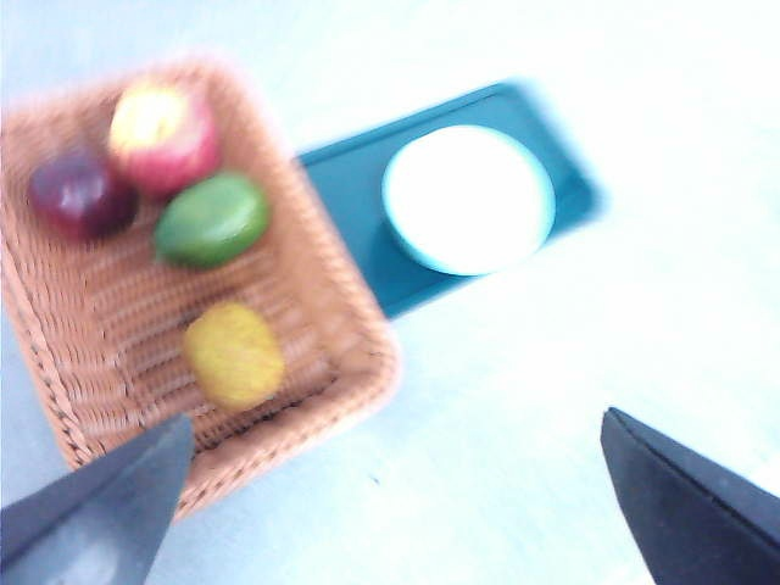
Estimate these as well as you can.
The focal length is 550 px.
1. How much do the fingers need to go left or right to get in line with the mint-teal bowl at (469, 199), in centimetres? Round it.
6 centimeters to the right
2. Work out how far the mint-teal bowl is from the camera's viewpoint. Answer in centimetres. Round it.
45 centimeters
3. Forward gap along the gripper's pointing direction between gripper tips and the yellow-brown fruit, in centimetres? Round it.
21 centimeters
4. Looking at the image, is the yellow-brown fruit situated on the gripper's left or right?
Left
